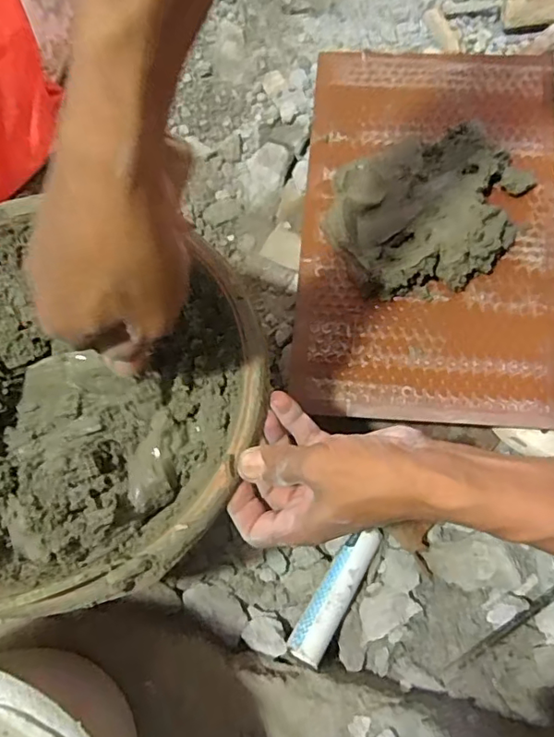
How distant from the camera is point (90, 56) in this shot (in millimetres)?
204

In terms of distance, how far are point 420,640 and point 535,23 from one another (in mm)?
696

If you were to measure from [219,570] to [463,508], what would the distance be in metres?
0.299

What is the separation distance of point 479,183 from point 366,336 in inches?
7.27

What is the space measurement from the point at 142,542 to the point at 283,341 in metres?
0.274

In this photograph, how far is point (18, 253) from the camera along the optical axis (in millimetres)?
412

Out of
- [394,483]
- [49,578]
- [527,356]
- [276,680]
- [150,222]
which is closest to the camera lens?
[150,222]

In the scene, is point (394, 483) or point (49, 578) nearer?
point (394, 483)

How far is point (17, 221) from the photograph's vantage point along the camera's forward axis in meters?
0.403

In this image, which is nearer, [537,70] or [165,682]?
[165,682]

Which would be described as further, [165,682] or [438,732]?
[165,682]

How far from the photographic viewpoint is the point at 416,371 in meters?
0.498

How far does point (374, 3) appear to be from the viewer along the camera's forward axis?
2.241 feet

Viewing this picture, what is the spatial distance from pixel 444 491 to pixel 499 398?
0.716ft

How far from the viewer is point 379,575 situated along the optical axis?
508mm

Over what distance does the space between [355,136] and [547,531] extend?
1.468 ft

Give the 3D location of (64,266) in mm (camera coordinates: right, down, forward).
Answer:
(-91, -44, 252)

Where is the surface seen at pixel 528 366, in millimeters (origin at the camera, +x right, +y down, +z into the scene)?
(234, -1, 485)

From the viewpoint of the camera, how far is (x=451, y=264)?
19.28 inches

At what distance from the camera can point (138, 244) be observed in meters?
0.242

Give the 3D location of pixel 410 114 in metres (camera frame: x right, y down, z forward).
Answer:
(0.143, -0.264, 0.575)

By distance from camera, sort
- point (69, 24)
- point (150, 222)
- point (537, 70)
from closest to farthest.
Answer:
point (150, 222) < point (537, 70) < point (69, 24)

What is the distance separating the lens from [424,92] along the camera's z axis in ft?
1.906
